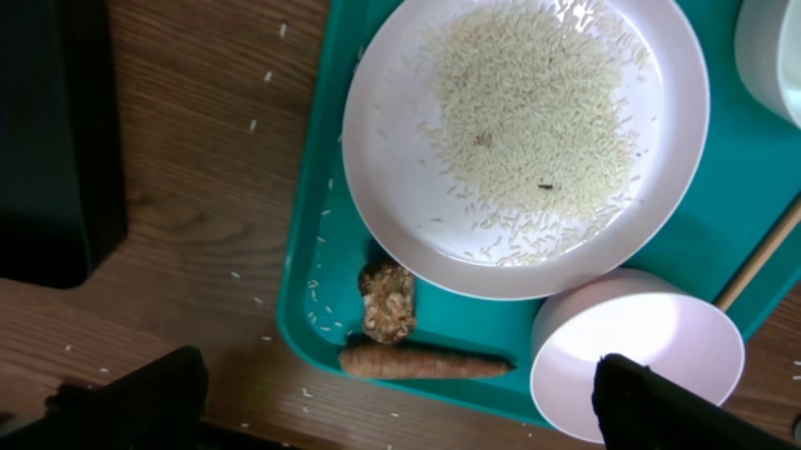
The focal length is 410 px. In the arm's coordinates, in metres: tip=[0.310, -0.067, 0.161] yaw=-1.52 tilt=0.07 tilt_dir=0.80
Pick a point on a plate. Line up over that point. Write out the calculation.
Plate: pixel (418, 219)
Spot straight below the gripper: (413, 179)
Gap right in the picture ≈ 0.004 m
Gap up in the picture ≈ -0.026 m
Picture right, in the arm's axes = (cos(yaw), sin(yaw)) = (cos(-1.52), sin(-1.52)) = (0.051, -0.999)
Picture up, in the arm's axes = (-sin(yaw), cos(yaw)) = (0.999, 0.051)
Move = gap right × picture right + gap up × picture up = 0.004 × (0.051, -0.999) + (-0.026) × (0.999, 0.051) = (-0.026, -0.005) m
New position = tip + move = (0.310, -0.067) + (-0.026, -0.005) = (0.284, -0.072) m
Distance to move = √((-0.026)² + (-0.005)²) = 0.026 m
Lined up already (within 0.02 m)? 0.026 ≥ 0.02, so no
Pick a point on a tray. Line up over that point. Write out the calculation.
Tray: pixel (746, 185)
Spot straight below the gripper: (413, 179)
Gap right in the picture ≈ 0.194 m
Gap up in the picture ≈ 0.000 m
Picture right, in the arm's axes = (cos(yaw), sin(yaw)) = (cos(-1.52), sin(-1.52)) = (0.051, -0.999)
Picture up, in the arm's axes = (-sin(yaw), cos(yaw)) = (0.999, 0.051)
Move = gap right × picture right + gap up × picture up = 0.194 × (0.051, -0.999) + 0.000 × (0.999, 0.051) = (0.010, -0.194) m
New position = tip + move = (0.310, -0.067) + (0.010, -0.194) = (0.320, -0.261) m
Distance to move = √(0.010² + (-0.194)²) = 0.194 m
Lined up already (within 0.02 m)? 0.194 ≥ 0.02, so no
